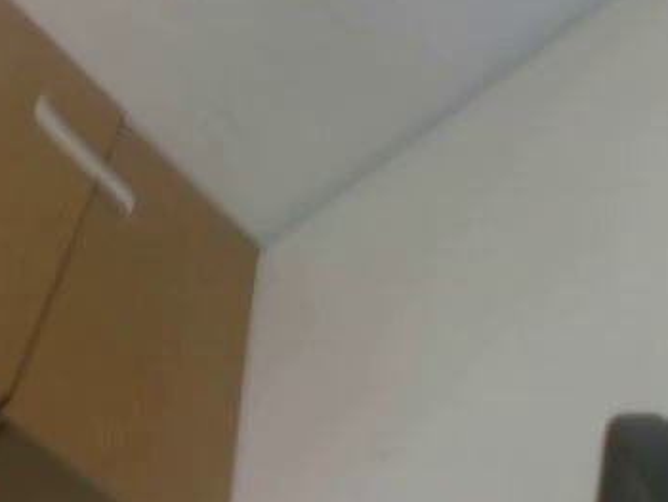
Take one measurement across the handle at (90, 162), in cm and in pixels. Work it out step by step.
Physical size ≈ 8.6 cm
Edges: (36, 105), (133, 208)
Size in pixels = √((133 - 36)² + (208 - 105)²) = 141 px
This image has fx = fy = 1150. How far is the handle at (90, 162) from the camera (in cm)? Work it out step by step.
Depth = focal length · physical size / size in pixels = 1150 · 8.6 / 141 = 70.1 cm
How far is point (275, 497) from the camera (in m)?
0.593
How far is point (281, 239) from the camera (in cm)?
85.7
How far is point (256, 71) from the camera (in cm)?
79.2
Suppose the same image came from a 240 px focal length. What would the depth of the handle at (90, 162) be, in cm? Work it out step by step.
Depth = focal length · physical size / size in pixels = 240 · 8.6 / 141 = 14.6 cm
